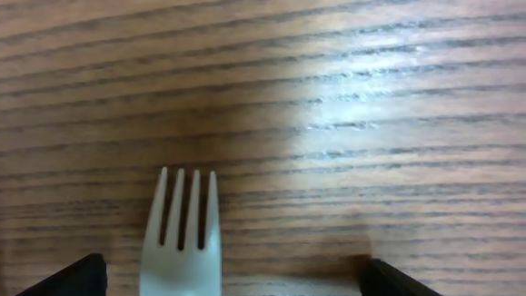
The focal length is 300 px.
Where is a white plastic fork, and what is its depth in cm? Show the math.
Pixel: (179, 286)
Edges: (143, 247), (220, 247)
Size in the image = 220 - 143 = 77 px
Actual size ≈ 2.5 cm
Depth = focal length · actual size / size in the image = 300 · 2.5 / 77 = 9.7 cm
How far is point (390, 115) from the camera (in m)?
0.089
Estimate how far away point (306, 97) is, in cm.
9.0
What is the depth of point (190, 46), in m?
0.090
